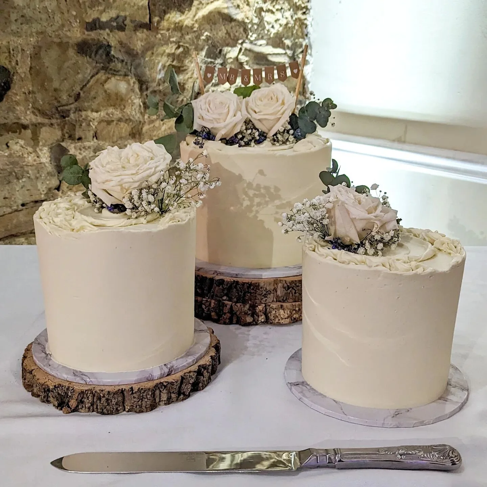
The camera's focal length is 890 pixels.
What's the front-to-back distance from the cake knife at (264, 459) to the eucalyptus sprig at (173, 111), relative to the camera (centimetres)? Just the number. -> 28.5
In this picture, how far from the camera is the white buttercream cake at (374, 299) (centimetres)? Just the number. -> 83.3
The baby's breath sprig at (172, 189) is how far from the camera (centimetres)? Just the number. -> 91.1
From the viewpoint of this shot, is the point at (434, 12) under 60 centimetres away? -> no
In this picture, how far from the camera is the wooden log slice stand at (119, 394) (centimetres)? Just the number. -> 86.0
